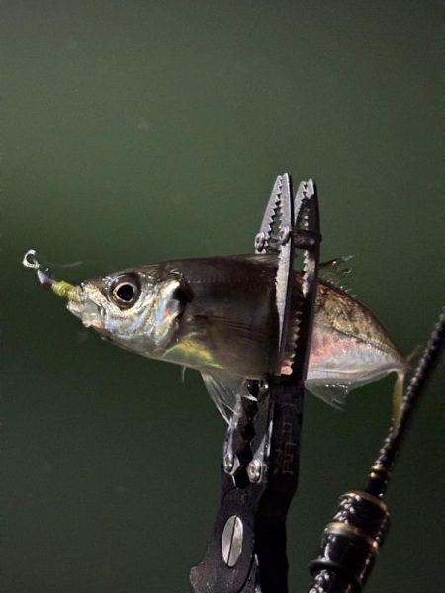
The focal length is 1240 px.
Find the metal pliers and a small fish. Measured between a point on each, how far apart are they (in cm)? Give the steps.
Metal pliers: at (267, 417), depth ~ 46.8 cm
Small fish: at (231, 323), depth ~ 46.1 cm
Gap in the image plane ~ 3.8 cm
Depth gap = 46.8 - 46.1 = 0.7 cm
Distance = sqrt(gap in the image plane**2 + depth gap**2) = sqrt(3.8**2 + 0.7**2) = 3.9 cm
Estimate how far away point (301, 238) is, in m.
0.473
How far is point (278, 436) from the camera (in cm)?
46.2
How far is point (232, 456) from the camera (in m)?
0.489
